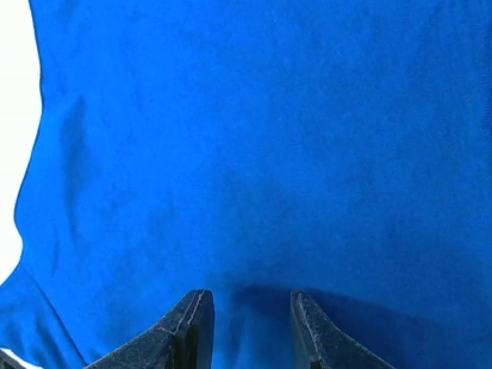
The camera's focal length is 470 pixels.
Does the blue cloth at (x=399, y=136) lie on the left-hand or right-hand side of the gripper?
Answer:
Right.
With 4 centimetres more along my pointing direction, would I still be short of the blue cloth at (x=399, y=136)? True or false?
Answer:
False.
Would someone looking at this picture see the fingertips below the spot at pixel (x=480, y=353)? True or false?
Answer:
False.
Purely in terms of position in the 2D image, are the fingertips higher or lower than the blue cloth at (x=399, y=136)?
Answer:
Lower.
